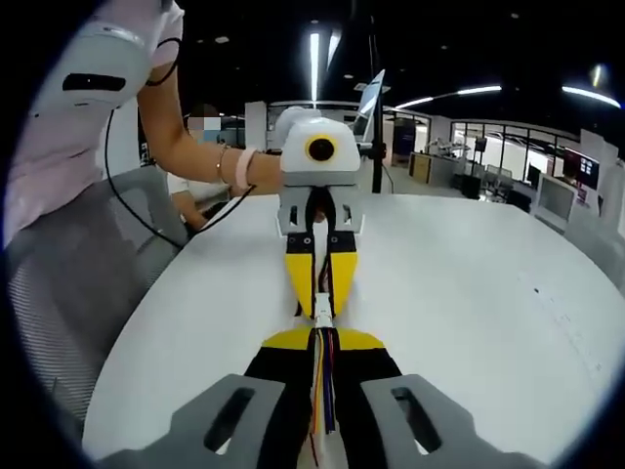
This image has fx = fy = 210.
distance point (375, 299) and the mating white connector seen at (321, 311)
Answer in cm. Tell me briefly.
Close to 10.8 centimeters.
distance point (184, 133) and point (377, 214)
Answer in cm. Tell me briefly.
Close to 44.4 centimeters.
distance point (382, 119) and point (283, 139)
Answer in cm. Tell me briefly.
Close to 60.1 centimeters.
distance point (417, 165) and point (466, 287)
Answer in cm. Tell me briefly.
Close to 517.6 centimeters.
